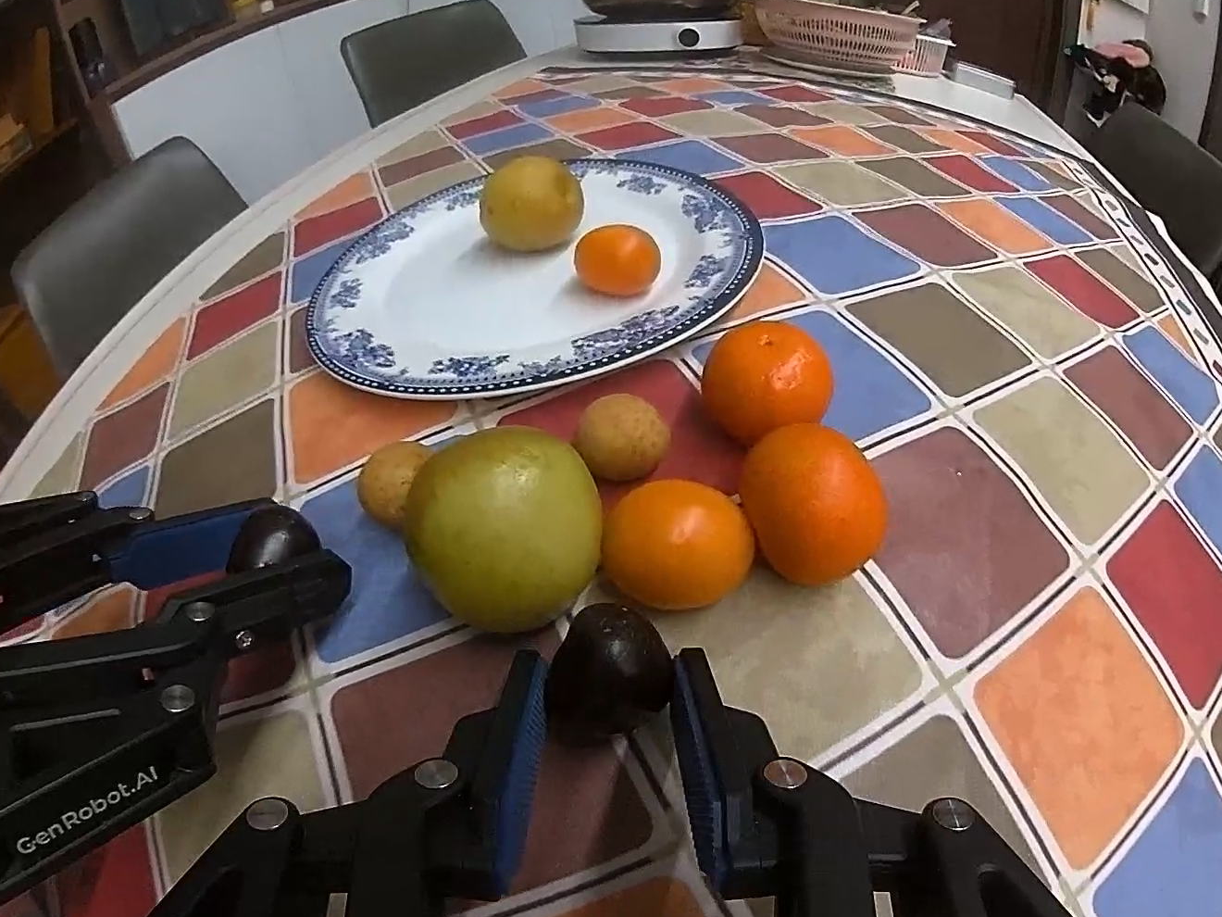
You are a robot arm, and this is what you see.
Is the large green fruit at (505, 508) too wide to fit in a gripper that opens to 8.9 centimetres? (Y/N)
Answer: N.
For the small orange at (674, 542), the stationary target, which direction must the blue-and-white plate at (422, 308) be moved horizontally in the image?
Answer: Right.
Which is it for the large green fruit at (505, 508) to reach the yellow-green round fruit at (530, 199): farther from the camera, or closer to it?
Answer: Farther.
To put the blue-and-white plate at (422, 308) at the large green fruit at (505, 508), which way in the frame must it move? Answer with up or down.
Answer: Down.
